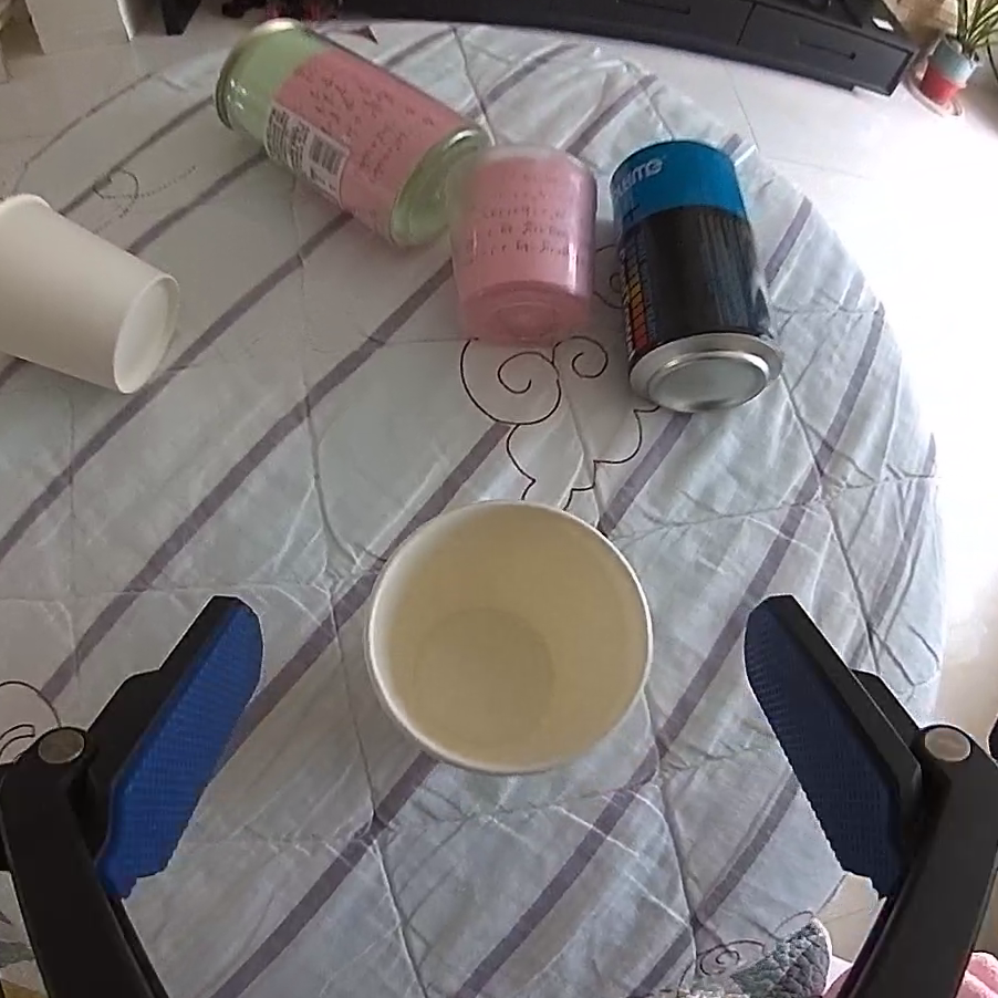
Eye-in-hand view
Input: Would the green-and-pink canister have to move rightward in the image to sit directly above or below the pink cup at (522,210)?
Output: yes
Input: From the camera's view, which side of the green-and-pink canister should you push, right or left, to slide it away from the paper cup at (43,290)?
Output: left
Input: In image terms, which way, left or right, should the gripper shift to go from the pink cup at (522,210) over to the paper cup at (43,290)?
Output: left
